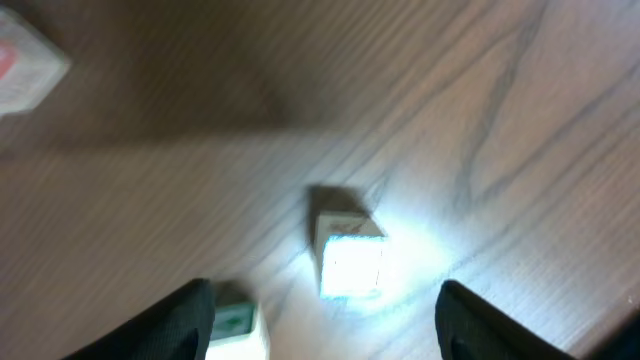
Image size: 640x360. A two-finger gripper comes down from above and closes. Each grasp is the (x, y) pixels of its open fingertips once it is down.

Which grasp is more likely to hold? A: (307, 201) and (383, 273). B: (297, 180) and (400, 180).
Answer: A

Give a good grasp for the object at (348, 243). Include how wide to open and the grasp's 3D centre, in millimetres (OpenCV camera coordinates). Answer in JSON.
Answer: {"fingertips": [[294, 244], [392, 244]], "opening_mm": 52, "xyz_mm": [11, 34, 169]}

